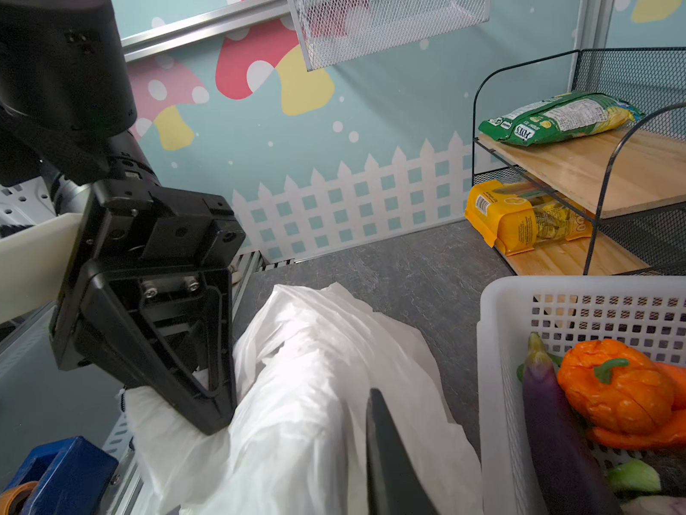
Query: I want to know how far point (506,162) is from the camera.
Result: Maybe 39.4 centimeters.
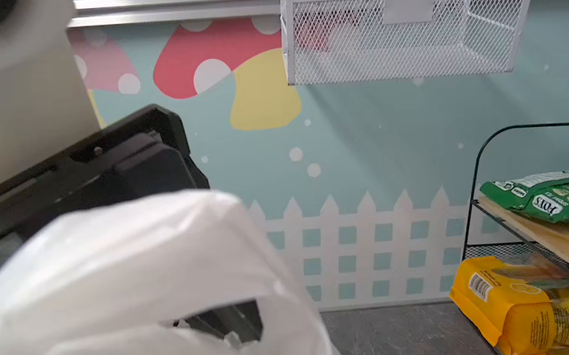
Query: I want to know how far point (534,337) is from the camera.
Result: Maybe 45.7 centimeters.
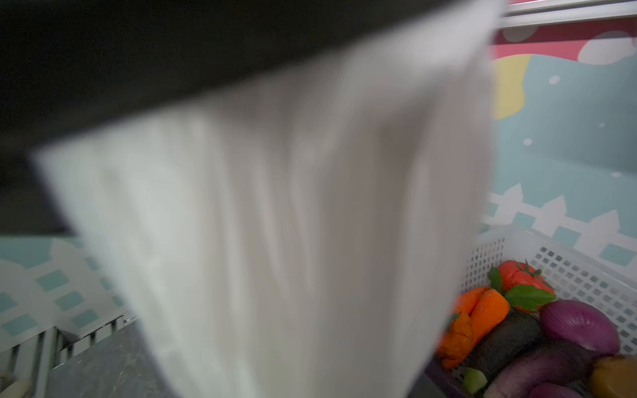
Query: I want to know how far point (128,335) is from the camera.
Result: Maybe 38.0 centimeters.
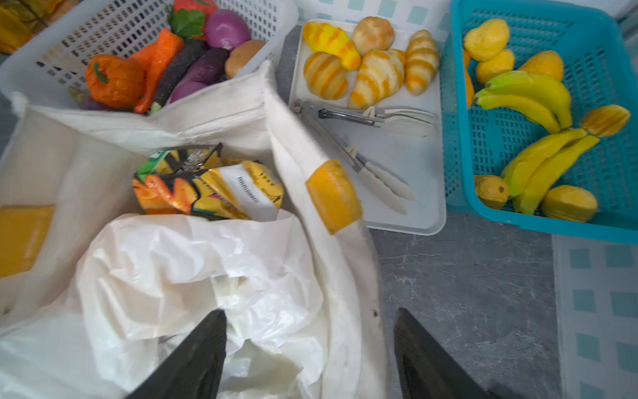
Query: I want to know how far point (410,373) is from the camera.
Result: Maybe 8.4 centimeters.
